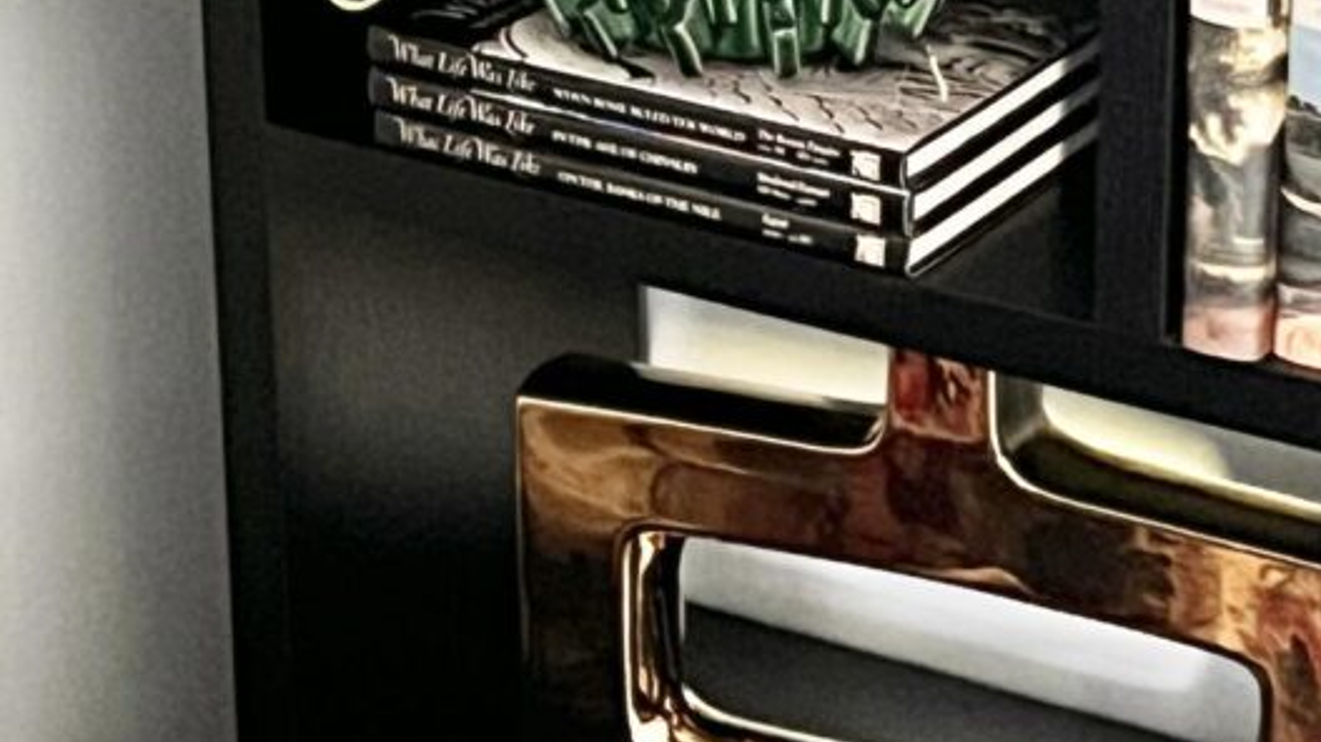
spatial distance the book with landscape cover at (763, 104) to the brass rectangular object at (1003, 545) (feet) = 1
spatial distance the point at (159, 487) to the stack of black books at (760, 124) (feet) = 2
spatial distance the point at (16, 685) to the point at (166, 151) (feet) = 1
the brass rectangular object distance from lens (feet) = 10
